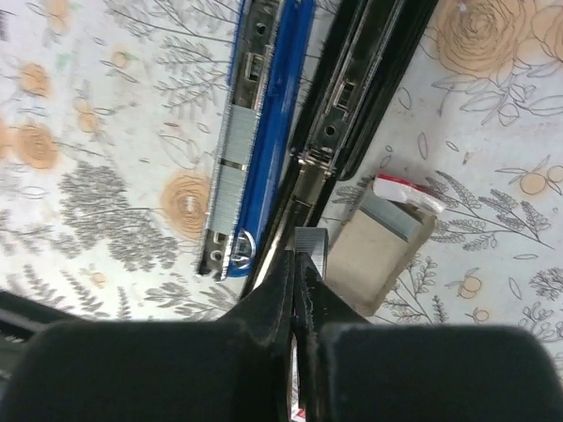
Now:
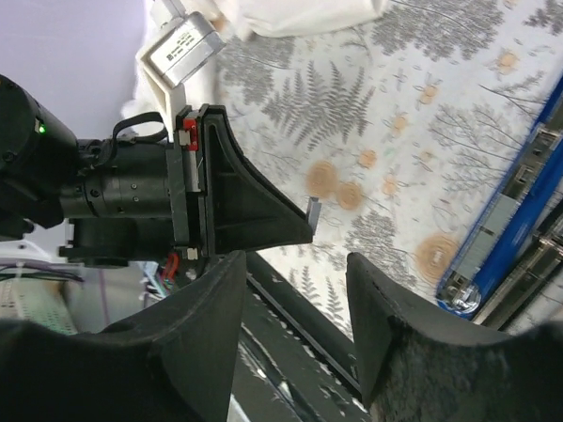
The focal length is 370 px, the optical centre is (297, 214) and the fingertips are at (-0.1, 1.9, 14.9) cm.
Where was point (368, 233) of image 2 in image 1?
[89, 196]
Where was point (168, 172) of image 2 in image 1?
out of view
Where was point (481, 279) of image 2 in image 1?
[249, 221]
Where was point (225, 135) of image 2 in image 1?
out of view
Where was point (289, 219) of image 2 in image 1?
out of view
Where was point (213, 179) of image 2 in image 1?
out of view
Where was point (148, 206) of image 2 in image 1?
out of view
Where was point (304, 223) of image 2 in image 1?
out of view
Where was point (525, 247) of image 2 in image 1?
[286, 168]
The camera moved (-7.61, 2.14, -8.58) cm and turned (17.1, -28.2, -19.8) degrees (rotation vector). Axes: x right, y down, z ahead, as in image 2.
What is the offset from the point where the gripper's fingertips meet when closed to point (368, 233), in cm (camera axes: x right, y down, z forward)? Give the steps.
Same point in image 1: (89, 196)
Lens distortion: small
Without the rotation = (89, 196) rotated by (-17.1, 28.2, 19.8) degrees = (284, 271)
Shift in x = 284 - 368 = -84 px
Pixels from centre = 284 - 297 = -13 px
Depth = (focal length * move right - pixels from centre * move ahead) / shift = (370 * (-7.61) - (-13) * (-8.58)) / (-84) = (-2815.7 - 111.54) / (-84) = -2927.24 / (-84) = 34.8 cm
Right of the camera = (x - centre x) * depth / focal length = (368 - 297) * 34.8 / 370 = 6.7 cm
Down from the camera = (y - centre y) * depth / focal length = (233 - 214) * 34.8 / 370 = 1.8 cm
Offset = (right, down, depth) - fingertips = (6.7, 1.8, 34.8) - (-0.1, 1.9, 14.9) = (6.8, -0.1, 19.9) cm
Between the fingers? no
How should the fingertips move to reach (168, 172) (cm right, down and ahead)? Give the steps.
Same point in image 1: out of view, so can't triangulate
Depth: about 23.2 cm
Right of the camera = (x - centre x) * depth / focal length = (168 - 297) * 23.2 / 370 = -8.1 cm
Down from the camera = (y - centre y) * depth / focal length = (172 - 214) * 23.2 / 370 = -2.6 cm
Offset = (right, down, depth) - fingertips = (-8.1, -2.6, 23.2) - (-0.1, 1.9, 14.9) = (-8.0, -4.5, 8.3) cm
Between the fingers? no
